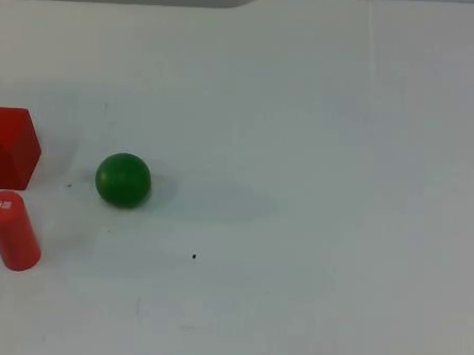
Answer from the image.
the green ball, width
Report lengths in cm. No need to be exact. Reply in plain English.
From the image, the width of the green ball is estimated at 4cm.
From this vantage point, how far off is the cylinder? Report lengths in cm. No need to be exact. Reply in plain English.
Seen from the camera, the cylinder lies at a depth of 45cm.
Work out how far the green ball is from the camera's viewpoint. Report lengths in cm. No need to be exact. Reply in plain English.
The green ball appears at a camera distance of 50cm.
